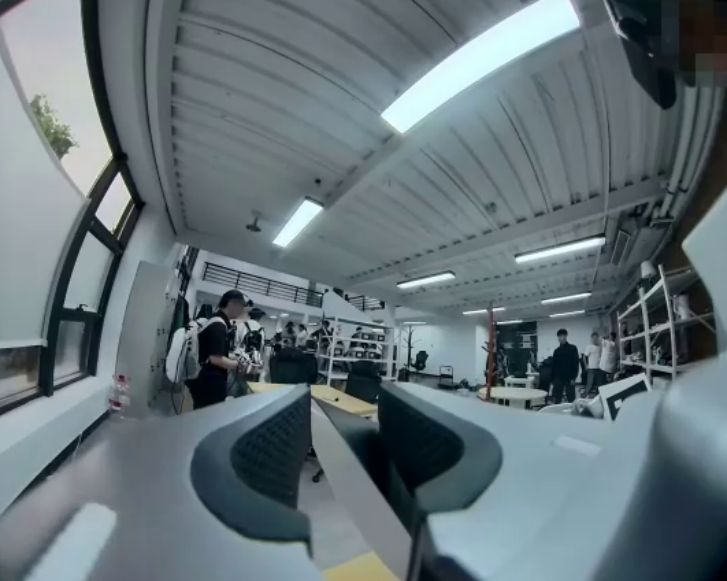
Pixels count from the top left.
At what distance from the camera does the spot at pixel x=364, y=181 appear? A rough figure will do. 171 cm
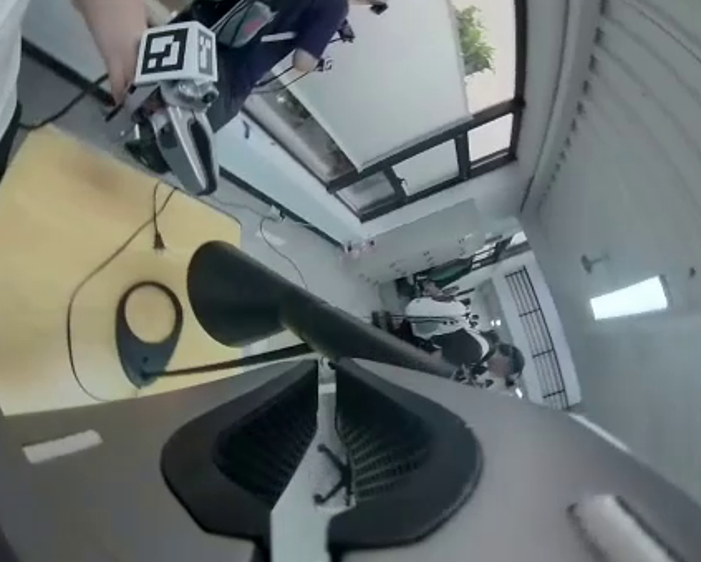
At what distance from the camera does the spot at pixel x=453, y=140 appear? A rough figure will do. 223 cm
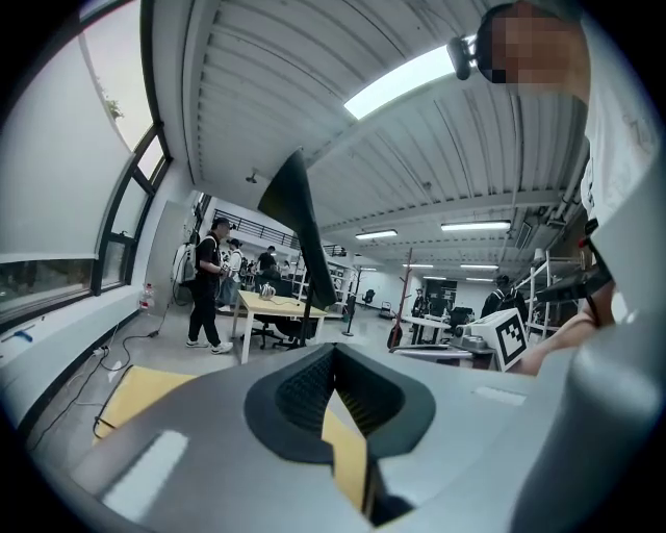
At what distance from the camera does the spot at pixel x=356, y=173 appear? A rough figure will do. 225 cm
